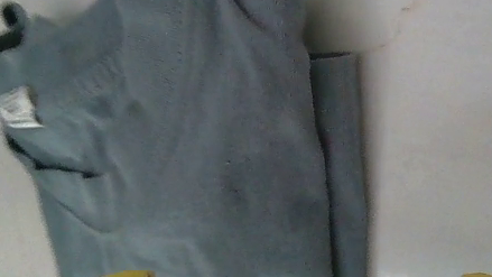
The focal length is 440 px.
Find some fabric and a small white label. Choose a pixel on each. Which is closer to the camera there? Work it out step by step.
Fabric: at (186, 127), depth ≈ 15.1 cm
Small white label: at (15, 104), depth ≈ 18.9 cm
Compare the depths: 15.1 < 18.9
Closer to the camera: fabric
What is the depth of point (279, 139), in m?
0.14
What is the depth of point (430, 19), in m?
0.13
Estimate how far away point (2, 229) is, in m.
0.44
